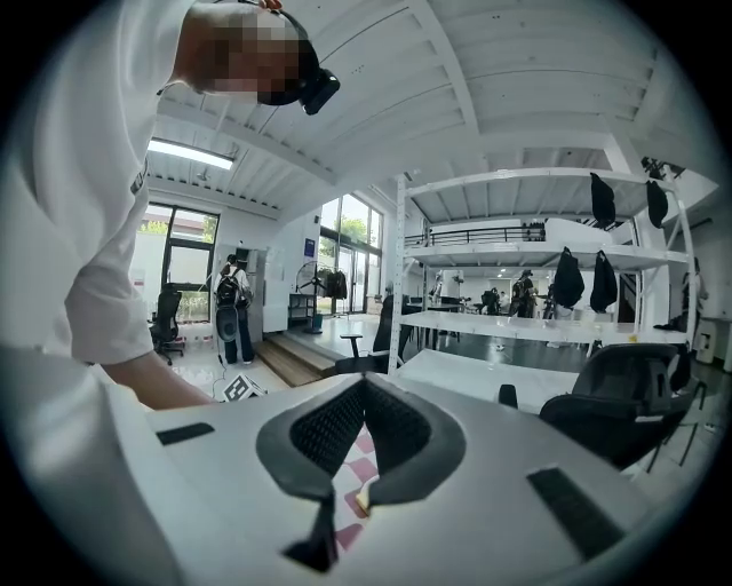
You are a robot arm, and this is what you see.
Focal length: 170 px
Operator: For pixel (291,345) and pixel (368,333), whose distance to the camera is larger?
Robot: Pixel (368,333).
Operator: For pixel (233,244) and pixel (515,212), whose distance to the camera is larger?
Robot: Pixel (233,244).
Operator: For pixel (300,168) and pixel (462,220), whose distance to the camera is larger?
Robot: Pixel (300,168).
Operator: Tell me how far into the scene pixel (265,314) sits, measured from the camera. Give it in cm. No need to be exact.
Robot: About 286 cm.
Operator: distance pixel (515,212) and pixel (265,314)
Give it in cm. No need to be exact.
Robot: About 365 cm.
